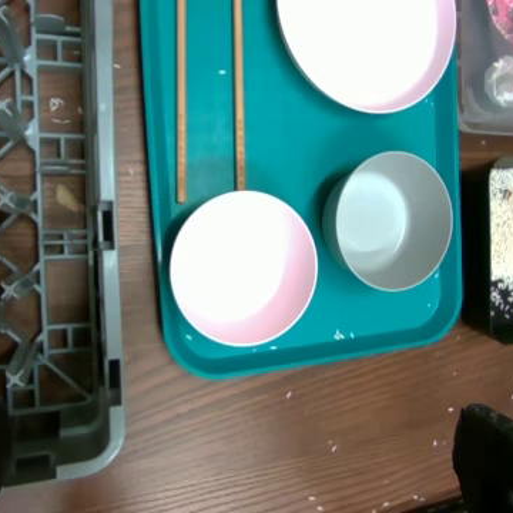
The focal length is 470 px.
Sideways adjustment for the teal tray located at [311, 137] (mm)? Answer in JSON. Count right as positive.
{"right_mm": 69}
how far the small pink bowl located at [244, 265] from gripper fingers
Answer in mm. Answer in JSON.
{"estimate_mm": 295}
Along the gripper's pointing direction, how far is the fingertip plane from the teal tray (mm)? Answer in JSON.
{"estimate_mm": 355}
